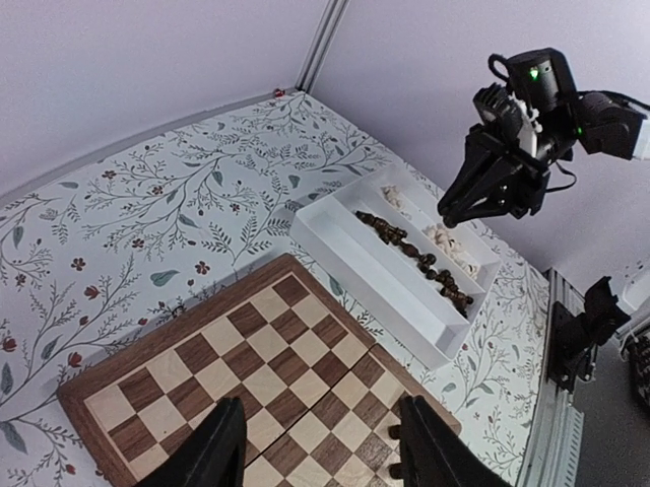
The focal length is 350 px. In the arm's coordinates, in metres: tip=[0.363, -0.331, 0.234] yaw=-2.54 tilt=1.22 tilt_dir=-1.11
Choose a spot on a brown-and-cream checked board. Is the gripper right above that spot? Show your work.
Brown-and-cream checked board: pixel (274, 344)
Going straight down, the gripper lands at: (228, 465)
Error right in the image ≈ 0.029 m
Error up in the image ≈ 0.117 m
Image right, in the arm's axes = (cos(yaw), sin(yaw)) = (cos(-2.54), sin(-2.54)) = (-0.824, -0.566)
Image up, in the arm's axes = (-sin(yaw), cos(yaw)) = (0.566, -0.824)
Move = error right × image right + error up × image up = 0.029 × (-0.824, -0.566) + 0.117 × (0.566, -0.824) = (0.042, -0.113) m
Target = tip + move = (0.363, -0.331) + (0.042, -0.113) = (0.405, -0.444) m
Distance to move = √(0.042² + (-0.113)²) = 0.121 m
Lined up (within 0.02 m)? 0.121 ≥ 0.02, so no
